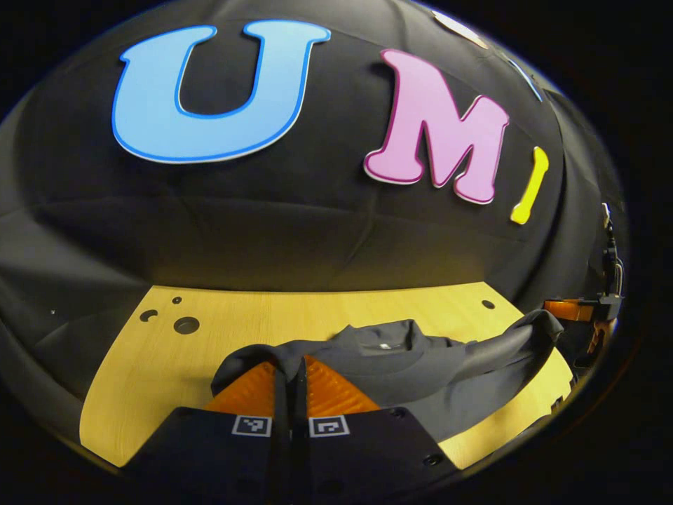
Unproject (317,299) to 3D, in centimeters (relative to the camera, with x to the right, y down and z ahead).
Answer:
(-4.3, 12.5, 51.1)

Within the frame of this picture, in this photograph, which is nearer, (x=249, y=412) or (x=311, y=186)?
(x=249, y=412)

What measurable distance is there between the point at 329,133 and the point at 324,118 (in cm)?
2.5

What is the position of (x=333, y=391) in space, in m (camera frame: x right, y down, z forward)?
(0.002, 0.079, 0.094)

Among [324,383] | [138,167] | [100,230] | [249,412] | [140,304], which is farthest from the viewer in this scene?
[140,304]

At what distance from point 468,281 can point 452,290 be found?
71mm

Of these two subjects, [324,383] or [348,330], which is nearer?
[324,383]

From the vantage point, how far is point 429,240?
1.449ft

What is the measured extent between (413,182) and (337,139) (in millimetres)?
146

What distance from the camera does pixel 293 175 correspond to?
0.283 meters

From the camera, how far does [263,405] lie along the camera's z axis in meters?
0.074

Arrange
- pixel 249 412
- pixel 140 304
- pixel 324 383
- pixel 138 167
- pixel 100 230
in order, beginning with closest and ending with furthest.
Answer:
pixel 249 412 < pixel 324 383 < pixel 138 167 < pixel 100 230 < pixel 140 304

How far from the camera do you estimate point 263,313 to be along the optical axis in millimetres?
434

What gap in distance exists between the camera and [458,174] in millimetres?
338

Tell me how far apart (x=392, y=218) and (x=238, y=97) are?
12.50 inches

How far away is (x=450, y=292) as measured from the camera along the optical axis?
2.112ft

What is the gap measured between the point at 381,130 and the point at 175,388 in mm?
526

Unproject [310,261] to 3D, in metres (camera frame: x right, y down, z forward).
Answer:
(-0.049, 0.019, 0.434)

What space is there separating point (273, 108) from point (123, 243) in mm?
379

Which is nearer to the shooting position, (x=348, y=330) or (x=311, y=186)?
(x=311, y=186)

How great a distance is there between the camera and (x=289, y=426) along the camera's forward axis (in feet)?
0.209

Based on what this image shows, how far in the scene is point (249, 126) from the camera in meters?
0.209

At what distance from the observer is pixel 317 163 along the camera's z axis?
0.907 ft
